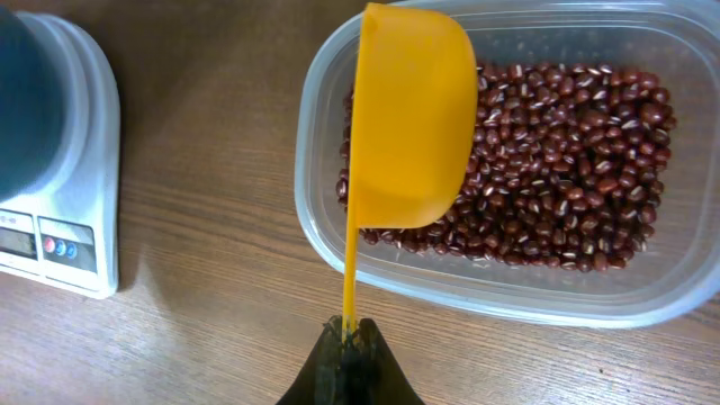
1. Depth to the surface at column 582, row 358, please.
194 mm
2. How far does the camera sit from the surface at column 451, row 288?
145 mm
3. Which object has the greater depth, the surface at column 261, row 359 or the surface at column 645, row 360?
The surface at column 261, row 359
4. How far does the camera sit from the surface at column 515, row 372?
205 mm
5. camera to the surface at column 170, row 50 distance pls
281 mm
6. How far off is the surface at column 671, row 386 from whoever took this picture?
181 mm
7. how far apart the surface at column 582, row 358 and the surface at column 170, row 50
344 mm
